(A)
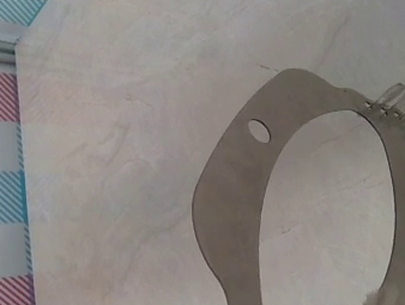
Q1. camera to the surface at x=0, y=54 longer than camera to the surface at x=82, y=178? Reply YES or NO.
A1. YES.

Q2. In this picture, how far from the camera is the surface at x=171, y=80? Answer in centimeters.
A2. 43.0 cm.

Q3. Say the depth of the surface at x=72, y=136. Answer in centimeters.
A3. 59.4 cm.

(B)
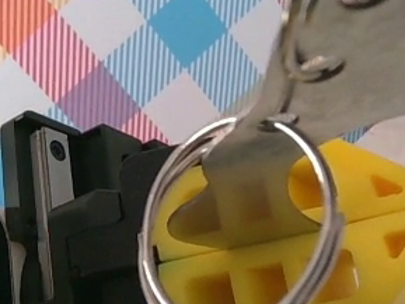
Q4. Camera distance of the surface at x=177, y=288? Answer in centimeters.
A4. 11.1 cm.

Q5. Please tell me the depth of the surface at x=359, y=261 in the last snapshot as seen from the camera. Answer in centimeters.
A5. 10.7 cm.

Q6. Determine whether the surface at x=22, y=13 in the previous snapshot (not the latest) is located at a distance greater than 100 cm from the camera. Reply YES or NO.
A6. NO.

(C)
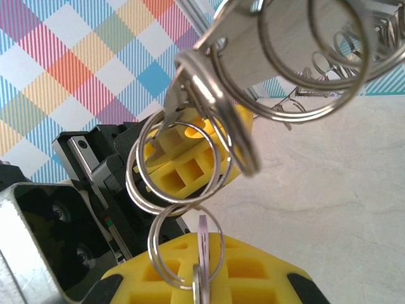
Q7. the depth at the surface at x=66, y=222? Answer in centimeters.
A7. 9.7 cm.

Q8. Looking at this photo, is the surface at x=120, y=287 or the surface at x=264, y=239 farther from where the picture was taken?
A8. The surface at x=264, y=239.

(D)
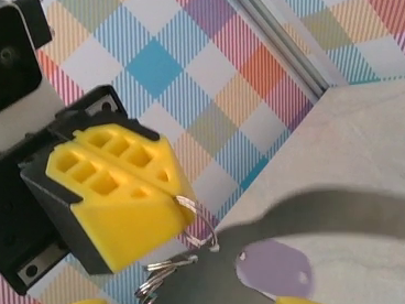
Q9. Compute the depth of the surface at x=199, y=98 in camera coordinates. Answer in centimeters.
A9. 90.0 cm.

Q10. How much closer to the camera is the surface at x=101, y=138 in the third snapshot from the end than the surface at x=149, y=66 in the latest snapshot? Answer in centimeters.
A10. 69.3 cm.

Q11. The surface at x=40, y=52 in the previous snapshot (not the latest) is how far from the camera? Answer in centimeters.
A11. 66.8 cm.

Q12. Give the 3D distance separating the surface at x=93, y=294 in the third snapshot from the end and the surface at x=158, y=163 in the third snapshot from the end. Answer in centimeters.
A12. 3.4 cm.

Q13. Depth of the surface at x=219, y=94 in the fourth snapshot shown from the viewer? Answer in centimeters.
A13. 91.9 cm.

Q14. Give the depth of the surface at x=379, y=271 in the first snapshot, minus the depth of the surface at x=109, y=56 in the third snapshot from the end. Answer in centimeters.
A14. -52.6 cm.

